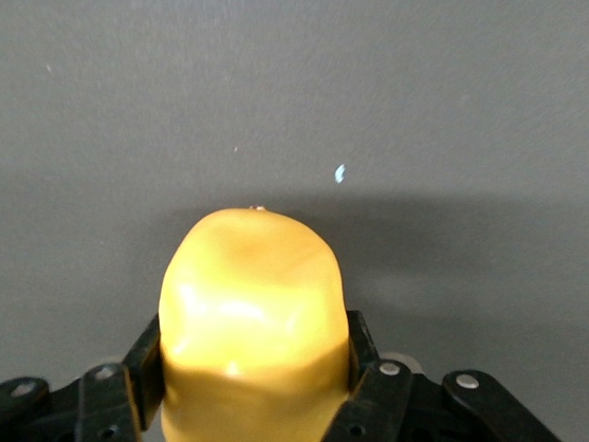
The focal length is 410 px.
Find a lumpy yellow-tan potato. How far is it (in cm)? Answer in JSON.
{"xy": [253, 312], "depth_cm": 12.0}
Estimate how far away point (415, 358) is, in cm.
17.9
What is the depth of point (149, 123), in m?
0.166
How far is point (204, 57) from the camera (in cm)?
16.2
